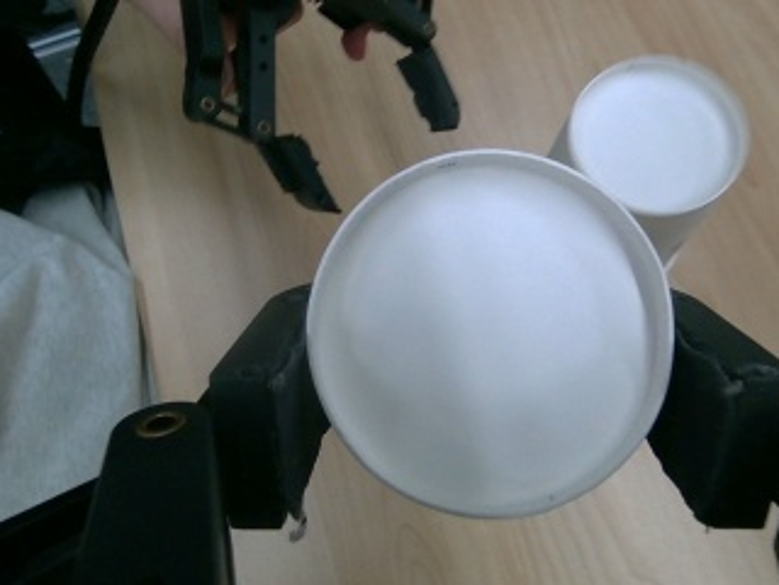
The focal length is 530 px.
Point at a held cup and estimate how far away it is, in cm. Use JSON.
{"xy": [492, 320], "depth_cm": 8.0}
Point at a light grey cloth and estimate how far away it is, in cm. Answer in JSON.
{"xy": [18, 354], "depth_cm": 30.1}
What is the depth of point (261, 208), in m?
0.362
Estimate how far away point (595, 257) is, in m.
0.080
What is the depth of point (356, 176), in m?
0.362
